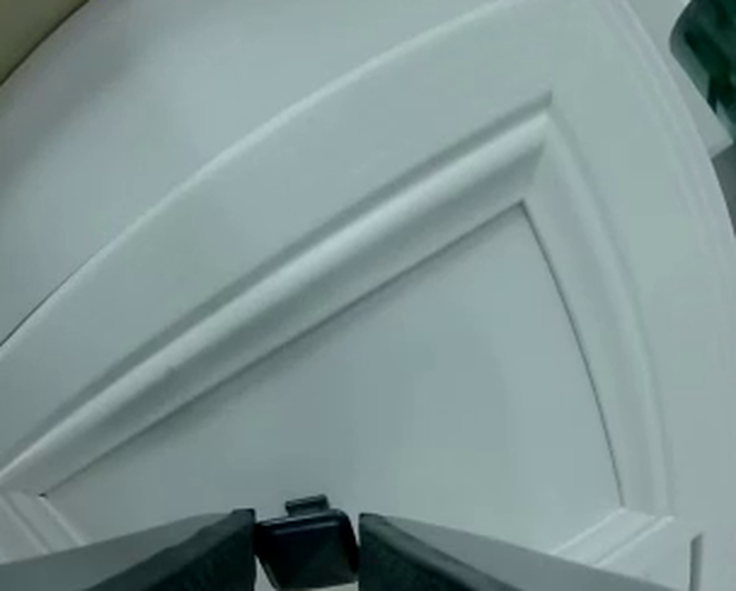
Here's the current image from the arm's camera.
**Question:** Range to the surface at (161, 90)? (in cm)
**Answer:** 9.8 cm

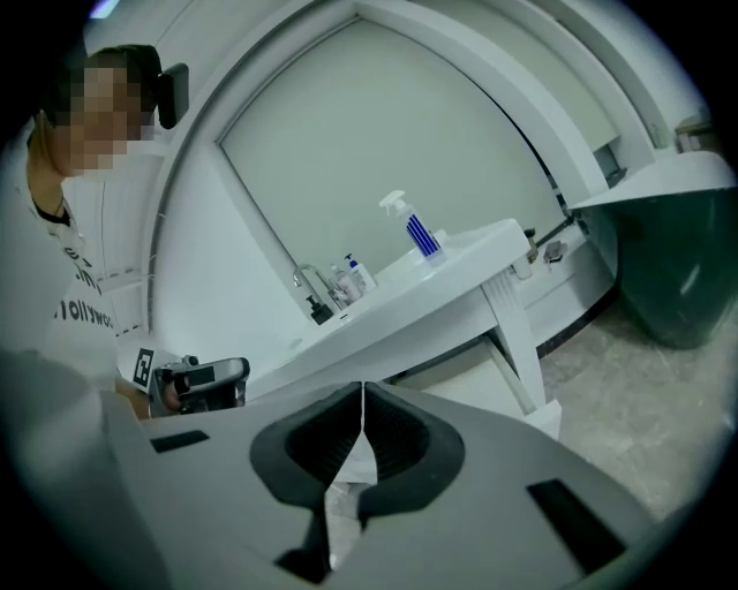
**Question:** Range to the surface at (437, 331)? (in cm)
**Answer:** 26.8 cm

